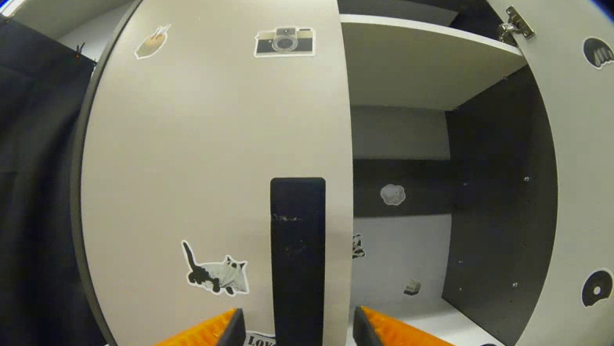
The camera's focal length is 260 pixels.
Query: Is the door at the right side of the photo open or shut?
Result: The door at the right side is open.
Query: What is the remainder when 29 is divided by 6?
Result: The remainder is 5.
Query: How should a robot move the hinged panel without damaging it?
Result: It should move the panel slowly and smoothly along the arc of its hinges, without forcing it.
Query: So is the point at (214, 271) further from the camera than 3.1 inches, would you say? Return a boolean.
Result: true
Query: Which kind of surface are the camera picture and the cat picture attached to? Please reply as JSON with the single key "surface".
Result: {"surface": "light-coloured cabinet door"}
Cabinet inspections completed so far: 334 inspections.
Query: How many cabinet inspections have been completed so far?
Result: 334 inspections
